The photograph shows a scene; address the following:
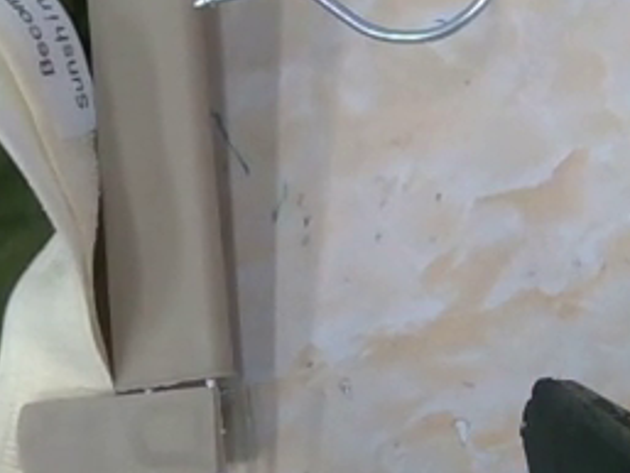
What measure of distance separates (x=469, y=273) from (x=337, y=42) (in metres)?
0.080

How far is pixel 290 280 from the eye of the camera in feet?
0.900

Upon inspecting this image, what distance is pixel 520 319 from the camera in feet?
0.825

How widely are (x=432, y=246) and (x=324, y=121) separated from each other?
0.160ft

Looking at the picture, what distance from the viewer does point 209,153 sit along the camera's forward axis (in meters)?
0.258

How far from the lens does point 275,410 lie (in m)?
0.262

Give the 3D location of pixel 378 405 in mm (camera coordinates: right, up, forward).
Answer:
(15, -40, 255)

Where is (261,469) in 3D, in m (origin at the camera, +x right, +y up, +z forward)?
(-0.013, -0.057, 0.258)

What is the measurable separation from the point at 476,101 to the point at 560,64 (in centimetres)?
2.2

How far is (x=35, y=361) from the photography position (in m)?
0.258

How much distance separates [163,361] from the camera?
0.248 meters

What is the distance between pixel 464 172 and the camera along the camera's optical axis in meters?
0.270

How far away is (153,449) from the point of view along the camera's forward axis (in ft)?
0.796

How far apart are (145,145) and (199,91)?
0.019m

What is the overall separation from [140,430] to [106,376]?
1.6 cm

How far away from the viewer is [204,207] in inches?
9.99

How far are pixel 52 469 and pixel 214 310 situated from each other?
0.182 feet

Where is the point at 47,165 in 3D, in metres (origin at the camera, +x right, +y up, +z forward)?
(-0.061, 0.016, 0.238)
